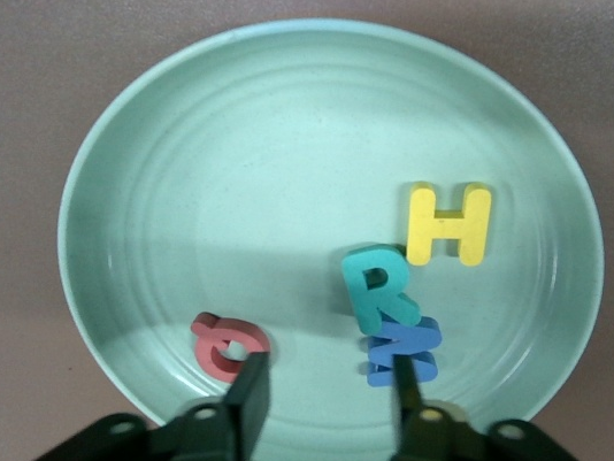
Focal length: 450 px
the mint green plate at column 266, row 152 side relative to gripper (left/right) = left
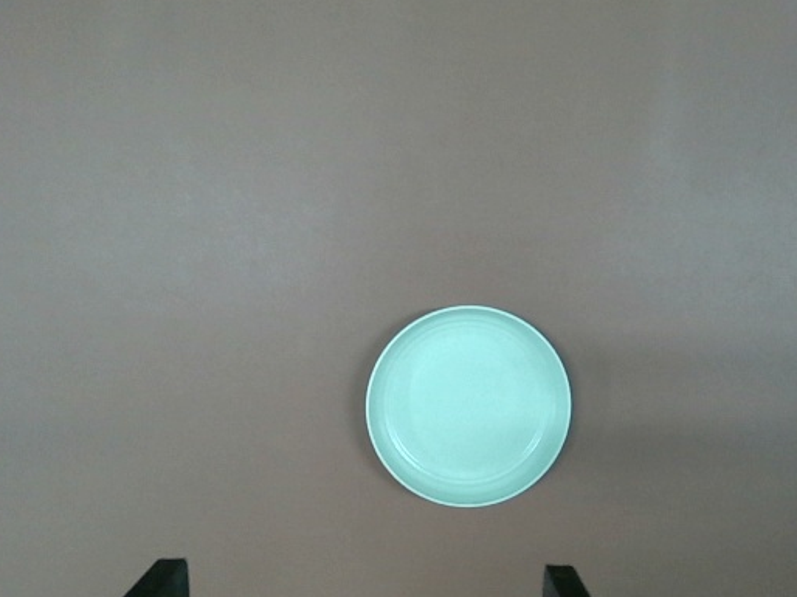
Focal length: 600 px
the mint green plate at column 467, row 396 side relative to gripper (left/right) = right
